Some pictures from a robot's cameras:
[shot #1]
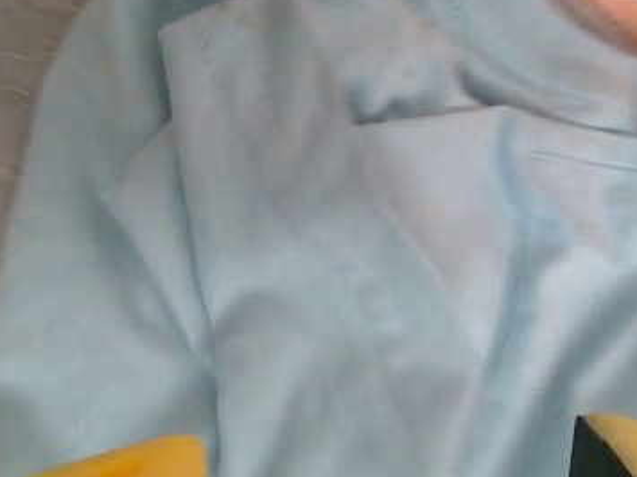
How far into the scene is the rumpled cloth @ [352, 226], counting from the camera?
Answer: 16.4 cm from the camera.
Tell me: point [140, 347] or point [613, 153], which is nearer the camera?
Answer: Point [140, 347] is in front.
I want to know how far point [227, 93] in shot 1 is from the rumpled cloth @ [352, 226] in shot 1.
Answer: I'd say 4.1 cm.
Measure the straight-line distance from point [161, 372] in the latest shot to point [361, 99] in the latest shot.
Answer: Looks like 7.8 cm.
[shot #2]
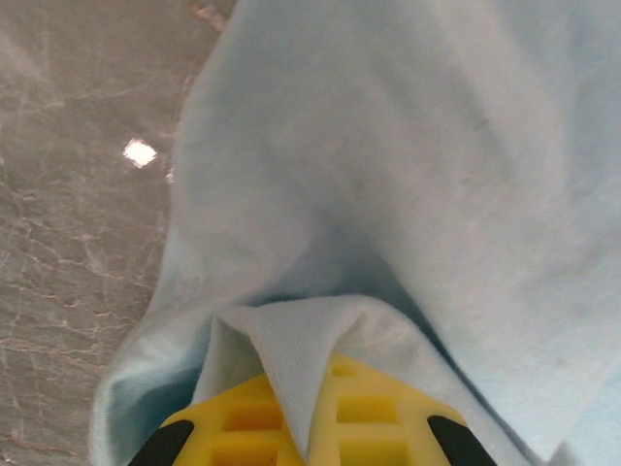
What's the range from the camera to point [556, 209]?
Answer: Point [556, 209] sits about 10.6 cm away.
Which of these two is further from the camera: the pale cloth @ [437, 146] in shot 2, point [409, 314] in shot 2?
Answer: Point [409, 314] in shot 2 lies farther out.
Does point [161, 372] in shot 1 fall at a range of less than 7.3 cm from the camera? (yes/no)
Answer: No
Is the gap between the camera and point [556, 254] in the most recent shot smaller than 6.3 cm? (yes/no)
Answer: No
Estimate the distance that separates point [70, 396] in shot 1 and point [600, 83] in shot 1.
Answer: Roughly 17.4 cm in a straight line.
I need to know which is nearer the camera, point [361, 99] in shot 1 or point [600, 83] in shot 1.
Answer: Point [361, 99] in shot 1 is nearer the lens.
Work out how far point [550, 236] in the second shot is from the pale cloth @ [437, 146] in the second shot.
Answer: Around 4.5 cm, point to point.
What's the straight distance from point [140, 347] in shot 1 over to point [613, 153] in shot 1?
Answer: Looks like 14.9 cm.
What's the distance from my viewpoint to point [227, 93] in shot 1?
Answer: Looks like 15.7 cm.
